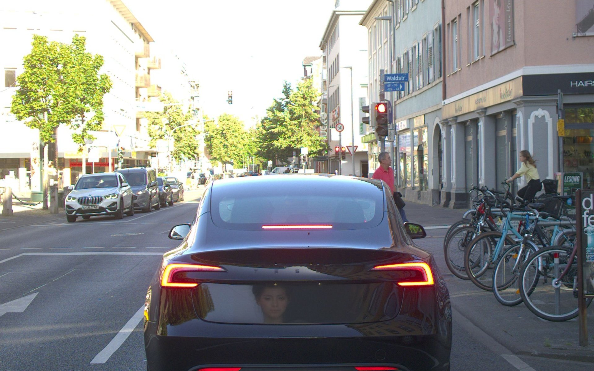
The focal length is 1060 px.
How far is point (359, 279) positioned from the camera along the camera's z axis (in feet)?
18.8

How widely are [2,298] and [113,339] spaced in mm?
3782

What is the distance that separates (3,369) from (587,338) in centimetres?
466

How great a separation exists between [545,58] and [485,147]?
8.16 metres

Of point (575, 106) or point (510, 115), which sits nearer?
point (575, 106)

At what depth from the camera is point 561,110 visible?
2698 cm

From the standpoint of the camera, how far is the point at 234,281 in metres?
5.79

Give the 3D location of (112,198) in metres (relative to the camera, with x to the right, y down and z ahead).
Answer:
(-5.94, 0.53, 34.46)

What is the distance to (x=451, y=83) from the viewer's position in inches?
1590

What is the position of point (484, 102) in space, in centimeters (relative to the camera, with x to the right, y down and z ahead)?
(593, -247, 3324)

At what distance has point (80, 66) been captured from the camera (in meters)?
44.5

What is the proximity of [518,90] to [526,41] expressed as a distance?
1.35 meters

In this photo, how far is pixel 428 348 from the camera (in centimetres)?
580

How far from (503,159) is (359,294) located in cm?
2727

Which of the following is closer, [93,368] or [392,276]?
[392,276]

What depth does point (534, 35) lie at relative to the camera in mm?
27281

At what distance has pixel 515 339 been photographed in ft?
30.4

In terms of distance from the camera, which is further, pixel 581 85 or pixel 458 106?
pixel 458 106

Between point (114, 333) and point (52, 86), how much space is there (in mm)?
35684

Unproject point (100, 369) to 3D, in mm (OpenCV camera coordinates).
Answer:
(-1476, 1415, 8019)

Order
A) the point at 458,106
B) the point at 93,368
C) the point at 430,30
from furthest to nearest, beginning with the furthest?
the point at 430,30 > the point at 458,106 > the point at 93,368

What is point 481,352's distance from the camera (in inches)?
341

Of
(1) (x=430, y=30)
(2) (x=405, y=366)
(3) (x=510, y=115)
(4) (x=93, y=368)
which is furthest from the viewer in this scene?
(1) (x=430, y=30)
